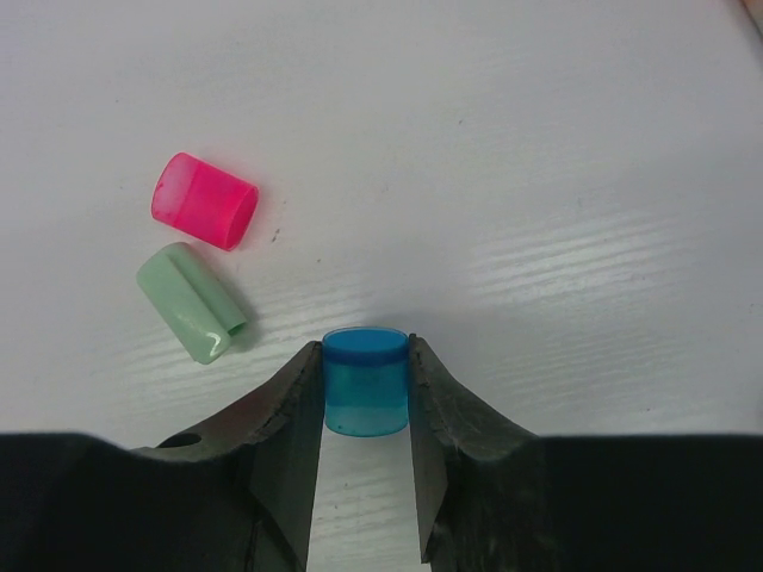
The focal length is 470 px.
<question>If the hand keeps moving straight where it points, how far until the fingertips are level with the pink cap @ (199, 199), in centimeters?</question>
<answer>4.8</answer>
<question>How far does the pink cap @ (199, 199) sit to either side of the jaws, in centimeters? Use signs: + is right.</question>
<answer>-5.9</answer>
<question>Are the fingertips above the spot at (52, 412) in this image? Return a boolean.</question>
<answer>true</answer>
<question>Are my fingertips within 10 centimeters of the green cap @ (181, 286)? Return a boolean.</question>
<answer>true</answer>
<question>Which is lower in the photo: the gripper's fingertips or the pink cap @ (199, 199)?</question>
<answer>the gripper's fingertips</answer>
